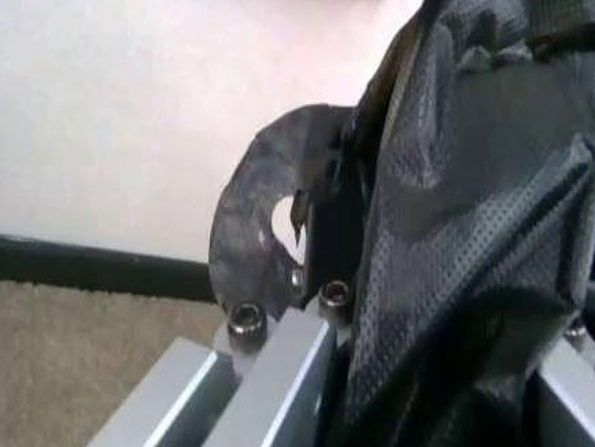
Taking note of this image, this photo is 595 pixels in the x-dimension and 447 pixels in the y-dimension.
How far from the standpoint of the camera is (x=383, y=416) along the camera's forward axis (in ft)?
0.267

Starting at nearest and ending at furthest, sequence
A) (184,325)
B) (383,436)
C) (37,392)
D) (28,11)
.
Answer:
1. (383,436)
2. (28,11)
3. (37,392)
4. (184,325)

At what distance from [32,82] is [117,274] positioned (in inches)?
8.49

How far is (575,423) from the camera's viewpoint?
66 millimetres

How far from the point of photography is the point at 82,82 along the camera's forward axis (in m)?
0.435

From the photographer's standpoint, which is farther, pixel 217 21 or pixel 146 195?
pixel 146 195

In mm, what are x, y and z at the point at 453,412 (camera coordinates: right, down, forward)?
(27, 25, 77)

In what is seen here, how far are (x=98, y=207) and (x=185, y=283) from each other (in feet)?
0.469

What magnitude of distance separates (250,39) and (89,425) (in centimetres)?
35.1

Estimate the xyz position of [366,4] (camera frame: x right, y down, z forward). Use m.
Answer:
(0.073, -0.171, 0.449)

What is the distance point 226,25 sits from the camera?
0.432 metres

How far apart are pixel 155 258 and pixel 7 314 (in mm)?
161

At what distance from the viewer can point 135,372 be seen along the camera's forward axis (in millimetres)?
552

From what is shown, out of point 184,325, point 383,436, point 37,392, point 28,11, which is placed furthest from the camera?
point 184,325

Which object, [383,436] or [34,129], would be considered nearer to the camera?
[383,436]

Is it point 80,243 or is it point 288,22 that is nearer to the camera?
point 288,22

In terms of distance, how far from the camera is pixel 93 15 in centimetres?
40.2

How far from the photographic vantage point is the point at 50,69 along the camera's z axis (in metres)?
0.421

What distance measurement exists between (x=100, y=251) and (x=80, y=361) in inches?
3.78

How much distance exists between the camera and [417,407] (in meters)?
0.081

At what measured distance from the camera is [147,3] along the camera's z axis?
40.5 centimetres

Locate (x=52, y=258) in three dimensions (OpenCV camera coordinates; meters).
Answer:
(-0.283, 0.030, 0.544)
